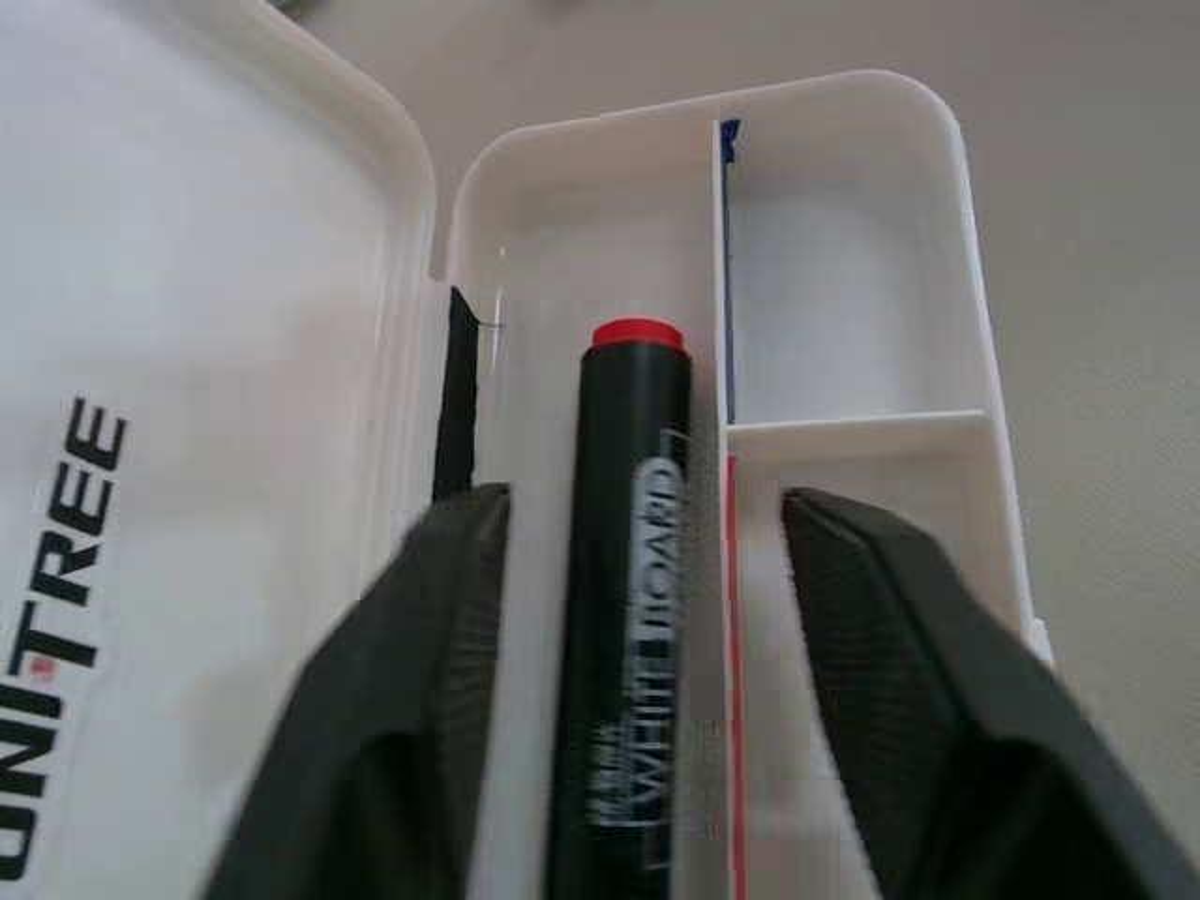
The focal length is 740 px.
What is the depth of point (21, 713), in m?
0.086
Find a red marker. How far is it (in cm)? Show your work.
Location: (630, 565)
Endpoints: (565, 608), (680, 613)
Size in pixels = √((680 - 565)² + (613 - 608)²) = 115 px
Real size ≈ 1.7 cm
Depth = focal length × real size / size in pixels = 740 × 1.7 / 115 = 10.9 cm
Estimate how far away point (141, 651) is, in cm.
9.9
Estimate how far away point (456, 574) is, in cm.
7.4
